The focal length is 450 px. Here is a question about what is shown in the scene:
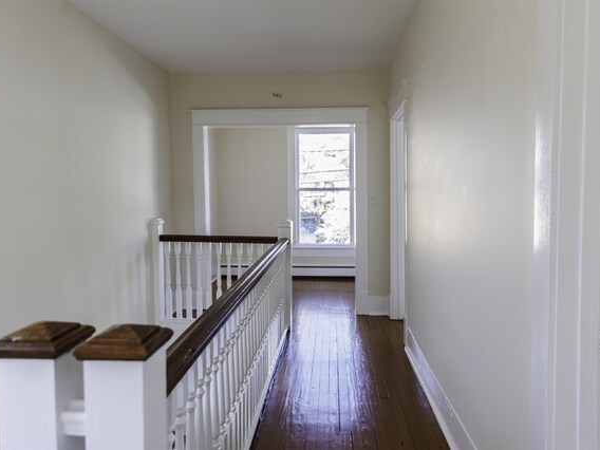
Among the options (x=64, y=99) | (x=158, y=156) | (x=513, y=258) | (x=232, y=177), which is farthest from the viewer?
(x=232, y=177)

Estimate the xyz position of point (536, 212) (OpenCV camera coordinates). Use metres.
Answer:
(0.67, -0.03, 1.30)

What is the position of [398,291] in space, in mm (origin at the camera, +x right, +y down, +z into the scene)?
(993, 664, 4575)

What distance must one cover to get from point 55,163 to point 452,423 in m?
2.72

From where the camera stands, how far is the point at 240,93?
188 inches

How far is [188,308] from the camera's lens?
4187 millimetres

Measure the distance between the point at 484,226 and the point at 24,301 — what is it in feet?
7.87

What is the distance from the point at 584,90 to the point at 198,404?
1.39m

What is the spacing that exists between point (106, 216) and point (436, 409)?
265 cm

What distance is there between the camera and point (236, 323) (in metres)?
1.97

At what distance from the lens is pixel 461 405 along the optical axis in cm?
214

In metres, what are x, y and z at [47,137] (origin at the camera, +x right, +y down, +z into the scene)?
(-1.53, -0.53, 2.72)

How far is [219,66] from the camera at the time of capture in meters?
4.48

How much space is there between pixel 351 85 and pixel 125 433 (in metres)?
4.41

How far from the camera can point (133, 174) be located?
392cm

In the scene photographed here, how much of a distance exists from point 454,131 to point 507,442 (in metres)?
1.35

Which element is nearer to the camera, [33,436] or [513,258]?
[33,436]

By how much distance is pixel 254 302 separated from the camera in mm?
2384

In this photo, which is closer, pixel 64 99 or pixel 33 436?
pixel 33 436

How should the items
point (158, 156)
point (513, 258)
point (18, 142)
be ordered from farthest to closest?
point (158, 156), point (18, 142), point (513, 258)

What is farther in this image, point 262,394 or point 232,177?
point 232,177

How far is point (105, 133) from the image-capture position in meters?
3.43

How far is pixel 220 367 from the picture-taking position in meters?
1.67
